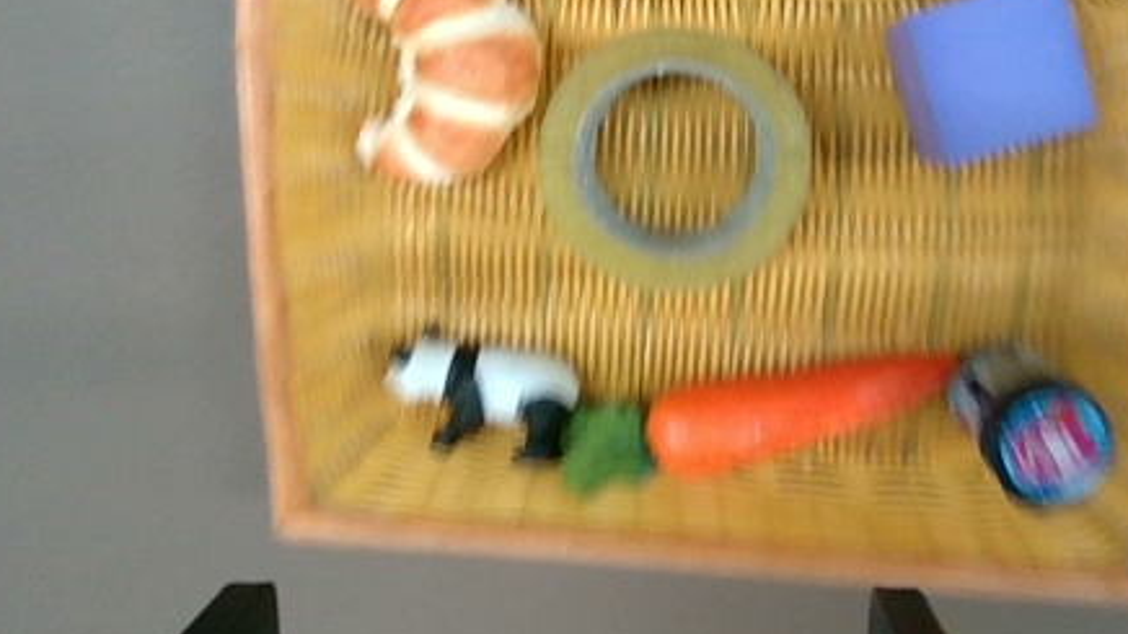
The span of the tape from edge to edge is 0.114 m.
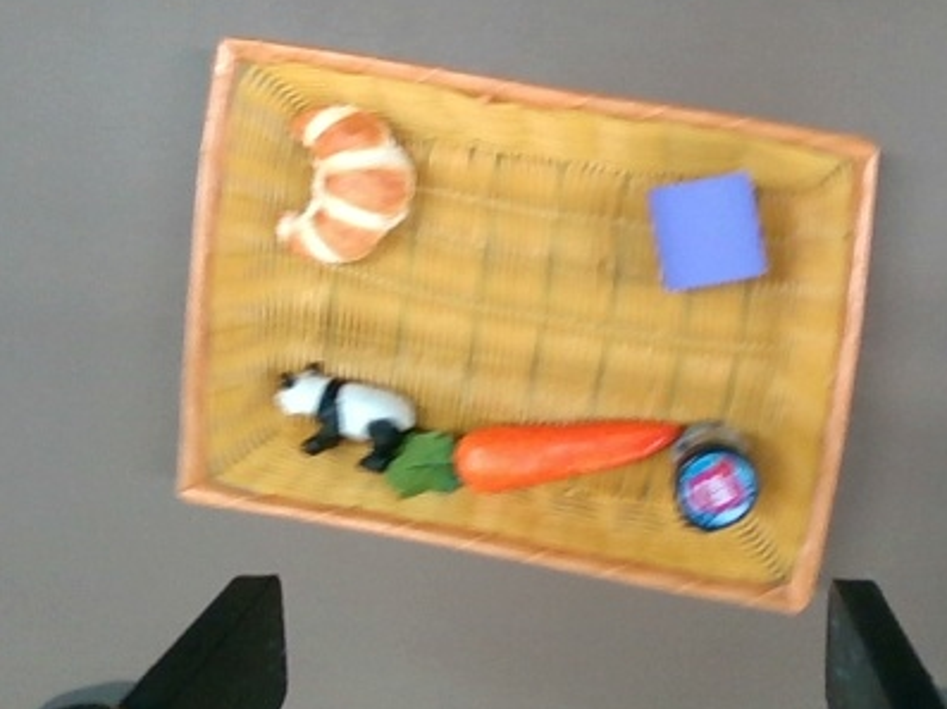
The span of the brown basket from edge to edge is 0.278 m.
